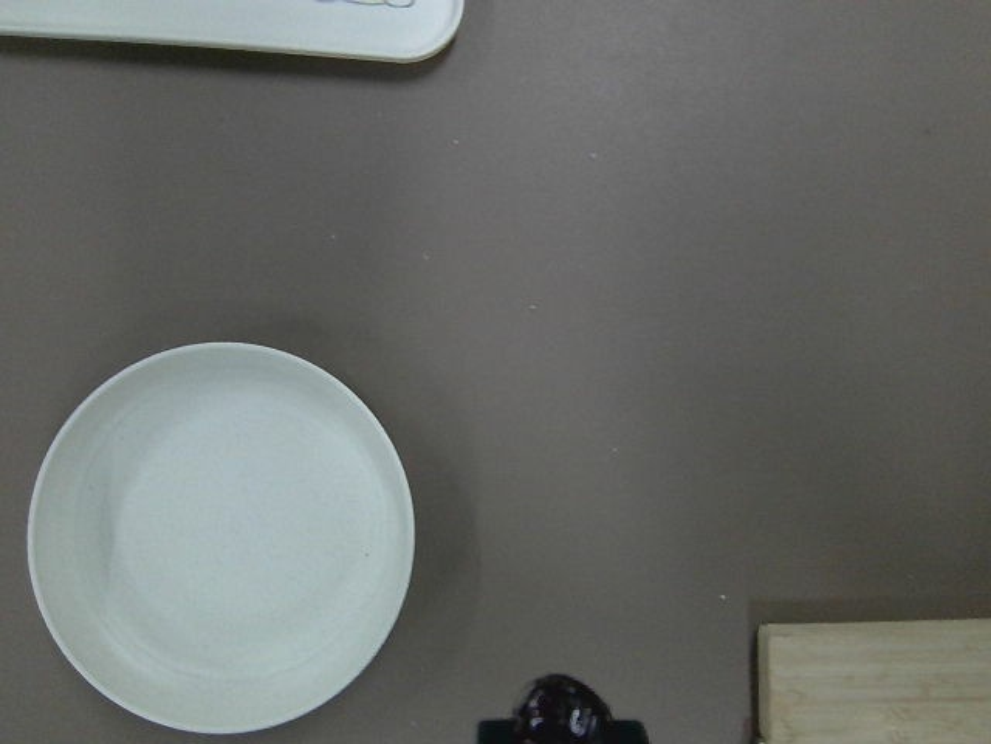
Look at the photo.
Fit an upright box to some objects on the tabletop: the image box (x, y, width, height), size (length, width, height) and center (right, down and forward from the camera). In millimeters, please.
1. white round plate: [28, 343, 385, 390], [194, 192, 29], [-142, 86, 386] mm

